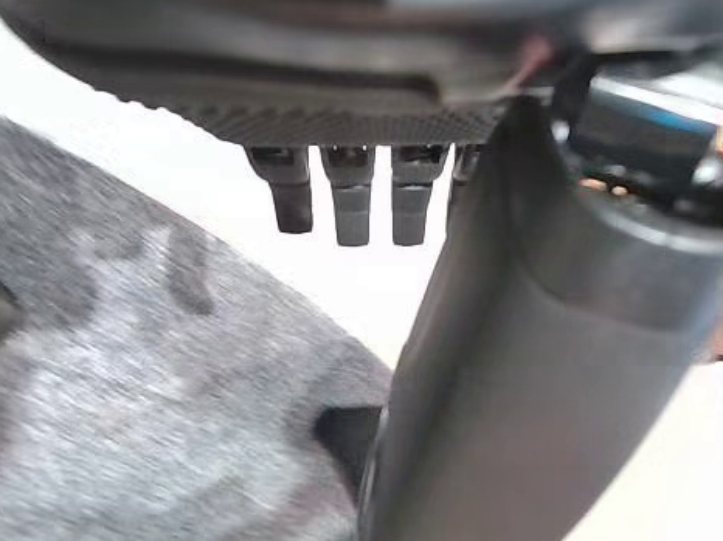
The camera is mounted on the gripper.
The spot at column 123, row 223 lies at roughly 469 mm from the camera.
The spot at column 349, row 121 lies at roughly 82 mm from the camera.
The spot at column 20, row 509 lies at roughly 438 mm from the camera.
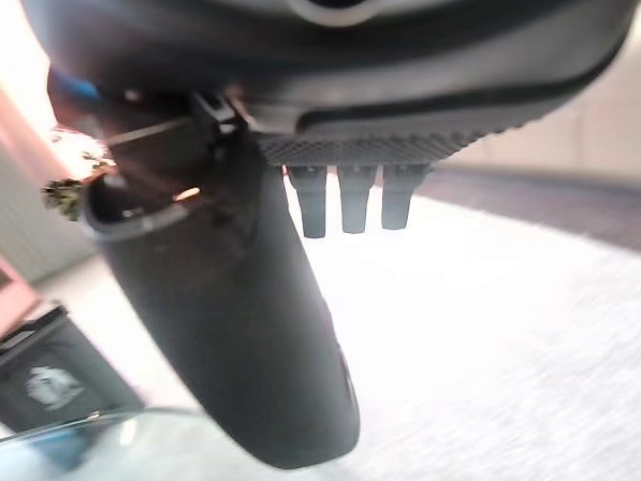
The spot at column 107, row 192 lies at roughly 57 mm from the camera.
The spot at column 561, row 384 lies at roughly 409 mm from the camera.
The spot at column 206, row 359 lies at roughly 68 mm from the camera.
